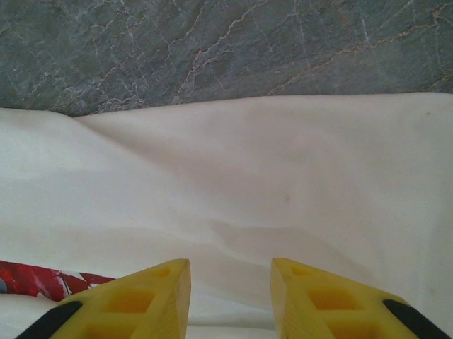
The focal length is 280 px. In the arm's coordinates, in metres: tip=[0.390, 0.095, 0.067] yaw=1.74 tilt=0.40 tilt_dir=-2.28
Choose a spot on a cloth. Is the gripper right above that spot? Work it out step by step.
Cloth: pixel (334, 183)
Going straight down, the gripper lands at: (255, 224)
Error right in the image ≈ 0.036 m
Error up in the image ≈ 0.022 m
Image right, in the arm's axes = (cos(yaw), sin(yaw)) = (cos(1.74), sin(1.74)) = (-0.168, 0.986)
Image up, in the arm's axes = (-sin(yaw), cos(yaw)) = (-0.986, -0.168)
Move = error right × image right + error up × image up = 0.036 × (-0.168, 0.986) + 0.022 × (-0.986, -0.168) = (-0.028, 0.032) m
New position = tip + move = (0.390, 0.095) + (-0.028, 0.032) = (0.362, 0.127) m
Length of the move = √((-0.028)² + 0.032²) = 0.043 m
Lined up (within 0.02 m)? 0.043 ≥ 0.02, so no
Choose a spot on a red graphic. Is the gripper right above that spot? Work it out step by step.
Red graphic: pixel (21, 279)
Going straight down, the gripper lands at: (255, 224)
Error right in the image ≈ -0.152 m
Error up in the image ≈ -0.049 m
Image right, in the arm's axes = (cos(yaw), sin(yaw)) = (cos(1.74), sin(1.74)) = (-0.168, 0.986)
Image up, in the arm's axes = (-sin(yaw), cos(yaw)) = (-0.986, -0.168)
Move = error right × image right + error up × image up = -0.152 × (-0.168, 0.986) + (-0.049) × (-0.986, -0.168) = (0.074, -0.142) m
New position = tip + move = (0.390, 0.095) + (0.074, -0.142) = (0.464, -0.047) m
Length of the move = √(0.074² + (-0.142)²) = 0.160 m
Lined up (within 0.02 m)? 0.160 ≥ 0.02, so no
